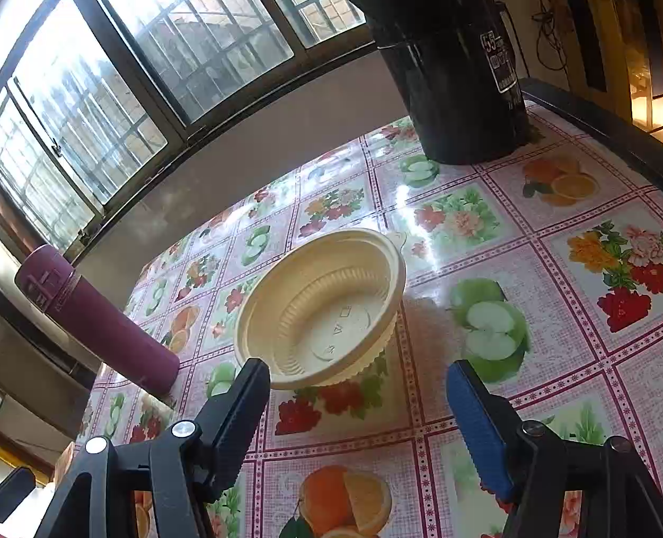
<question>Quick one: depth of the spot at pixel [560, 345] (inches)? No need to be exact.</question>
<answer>6 in</answer>
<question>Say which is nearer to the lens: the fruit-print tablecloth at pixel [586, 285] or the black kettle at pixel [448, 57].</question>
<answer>the fruit-print tablecloth</answer>
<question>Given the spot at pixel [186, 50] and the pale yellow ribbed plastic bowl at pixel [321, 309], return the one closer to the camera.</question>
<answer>the pale yellow ribbed plastic bowl at pixel [321, 309]</answer>
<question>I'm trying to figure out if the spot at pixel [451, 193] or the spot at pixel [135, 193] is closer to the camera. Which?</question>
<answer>the spot at pixel [451, 193]</answer>
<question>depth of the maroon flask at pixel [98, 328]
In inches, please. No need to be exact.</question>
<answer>11 in</answer>
